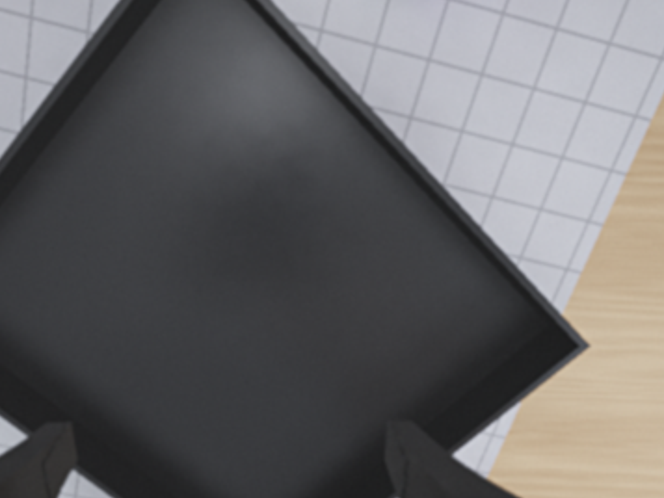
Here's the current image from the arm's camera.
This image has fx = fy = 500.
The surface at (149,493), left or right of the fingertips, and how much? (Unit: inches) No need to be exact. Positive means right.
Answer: -2
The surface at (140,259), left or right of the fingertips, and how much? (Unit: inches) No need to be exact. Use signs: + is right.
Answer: -2
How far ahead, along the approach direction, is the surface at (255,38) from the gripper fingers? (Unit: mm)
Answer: 117
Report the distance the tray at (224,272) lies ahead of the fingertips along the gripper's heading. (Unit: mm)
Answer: 113
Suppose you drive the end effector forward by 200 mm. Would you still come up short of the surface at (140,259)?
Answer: No.
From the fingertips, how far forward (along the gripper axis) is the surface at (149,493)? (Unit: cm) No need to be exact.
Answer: 10
